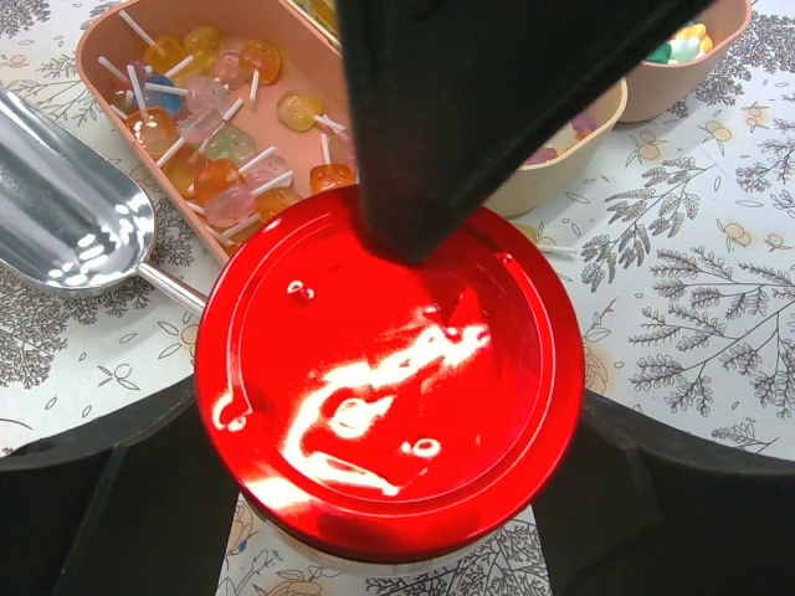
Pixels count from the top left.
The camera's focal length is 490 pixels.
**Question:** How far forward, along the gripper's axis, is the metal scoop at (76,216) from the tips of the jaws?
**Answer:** 79 mm

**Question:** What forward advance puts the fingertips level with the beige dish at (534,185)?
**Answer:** 95 mm

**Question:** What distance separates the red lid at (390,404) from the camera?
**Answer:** 76 mm

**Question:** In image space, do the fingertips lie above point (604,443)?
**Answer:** Yes

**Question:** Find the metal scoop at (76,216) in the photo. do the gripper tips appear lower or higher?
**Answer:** Lower

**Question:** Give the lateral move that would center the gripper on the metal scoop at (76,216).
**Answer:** Left: 133 mm

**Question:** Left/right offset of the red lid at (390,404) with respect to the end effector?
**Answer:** Right: 2 mm

